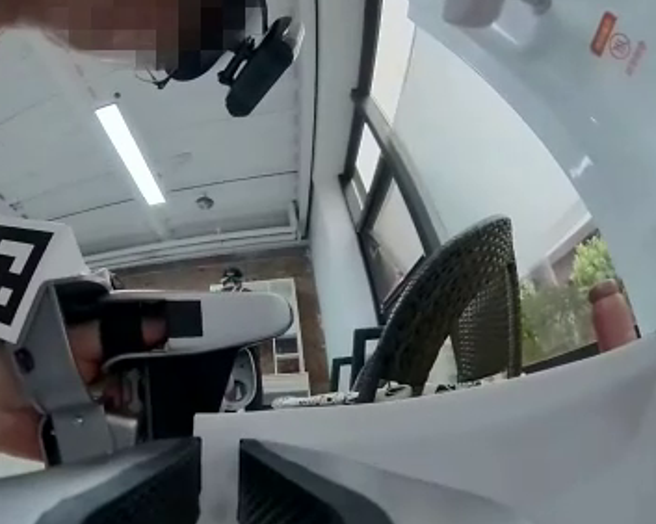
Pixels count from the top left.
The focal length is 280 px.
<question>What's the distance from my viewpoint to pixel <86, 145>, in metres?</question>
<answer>About 2.01 m.</answer>
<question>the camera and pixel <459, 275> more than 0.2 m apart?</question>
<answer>Yep.</answer>
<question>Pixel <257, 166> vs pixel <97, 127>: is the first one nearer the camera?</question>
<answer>Nope.</answer>
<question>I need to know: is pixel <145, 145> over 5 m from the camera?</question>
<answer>Nope.</answer>
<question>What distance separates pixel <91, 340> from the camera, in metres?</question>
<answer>About 0.09 m.</answer>
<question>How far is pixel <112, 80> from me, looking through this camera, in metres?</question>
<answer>About 1.67 m.</answer>
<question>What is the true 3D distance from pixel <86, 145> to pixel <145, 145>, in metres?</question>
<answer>About 0.62 m.</answer>
